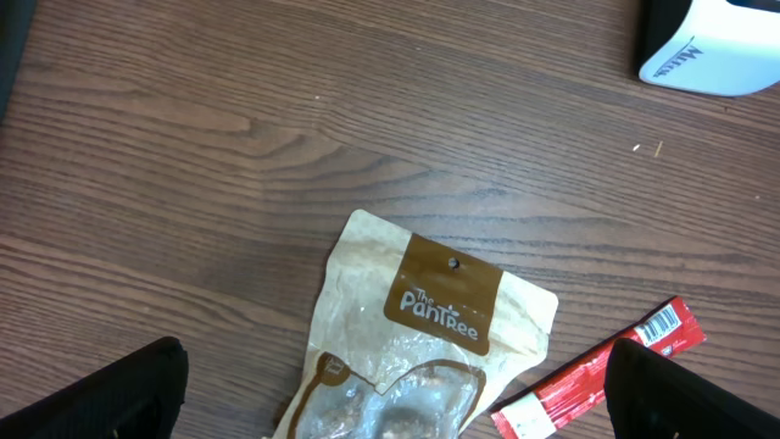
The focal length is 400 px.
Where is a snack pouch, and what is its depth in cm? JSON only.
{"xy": [432, 323], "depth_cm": 24.3}
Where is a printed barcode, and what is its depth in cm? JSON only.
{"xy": [662, 323], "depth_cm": 27.4}
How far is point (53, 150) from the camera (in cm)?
27.6
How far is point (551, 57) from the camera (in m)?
0.293
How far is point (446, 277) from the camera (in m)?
0.265
